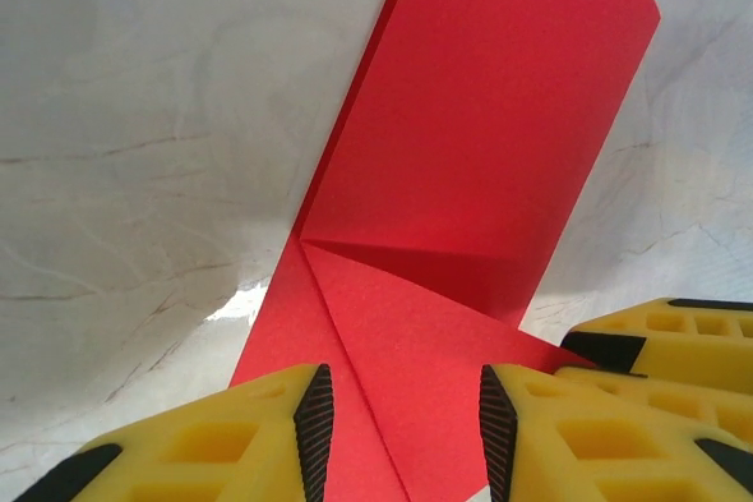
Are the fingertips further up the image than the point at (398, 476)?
Yes.

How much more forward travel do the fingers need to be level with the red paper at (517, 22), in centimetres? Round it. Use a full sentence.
The approach-axis offset between the TCP and the red paper at (517, 22) is 6 cm.

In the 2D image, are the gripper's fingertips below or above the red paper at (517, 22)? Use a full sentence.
The gripper's fingertips appear below the red paper at (517, 22) in the 2D image.

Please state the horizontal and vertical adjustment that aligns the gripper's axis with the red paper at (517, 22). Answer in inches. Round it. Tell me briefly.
Shift 1 in right and 2 in up.

